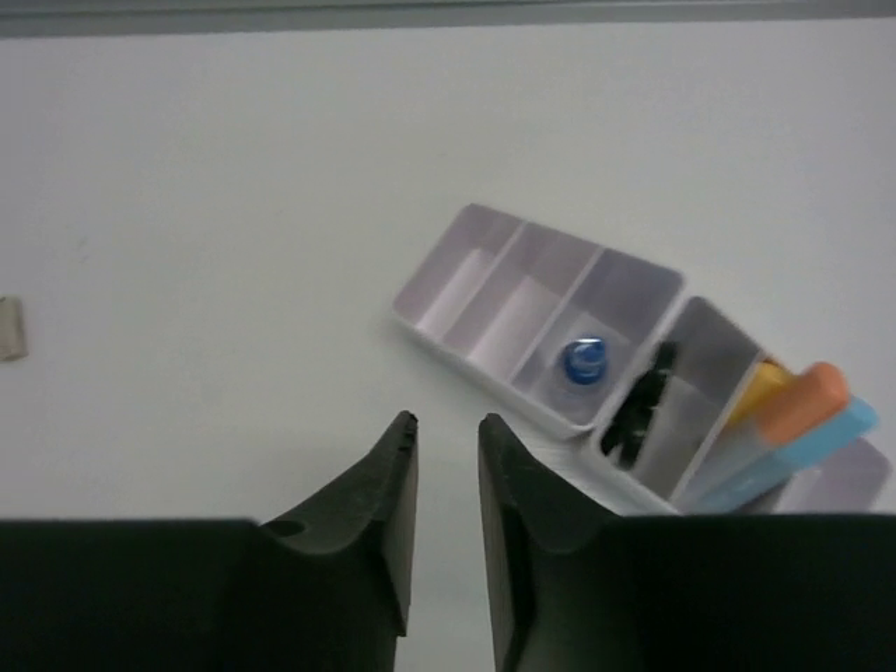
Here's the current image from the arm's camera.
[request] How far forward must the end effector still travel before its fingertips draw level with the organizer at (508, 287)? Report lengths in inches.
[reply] 8
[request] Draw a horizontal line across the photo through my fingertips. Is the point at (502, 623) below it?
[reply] yes
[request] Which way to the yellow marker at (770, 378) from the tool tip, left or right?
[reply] right
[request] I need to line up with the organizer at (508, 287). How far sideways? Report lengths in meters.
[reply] right by 0.04
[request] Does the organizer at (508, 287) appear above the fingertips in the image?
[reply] yes
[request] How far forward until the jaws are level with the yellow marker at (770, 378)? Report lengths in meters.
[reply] 0.08
